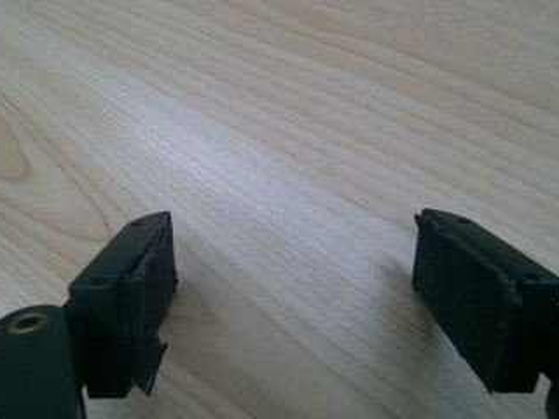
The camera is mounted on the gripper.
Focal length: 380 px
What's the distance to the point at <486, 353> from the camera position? The depth is 0.068m.
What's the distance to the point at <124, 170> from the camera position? The depth is 0.124m.
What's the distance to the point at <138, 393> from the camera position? The depth is 0.092m.
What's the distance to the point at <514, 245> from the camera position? The depth is 0.118m.
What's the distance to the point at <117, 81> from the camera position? The depth is 0.144m.
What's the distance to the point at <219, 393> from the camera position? The depth is 0.092m.
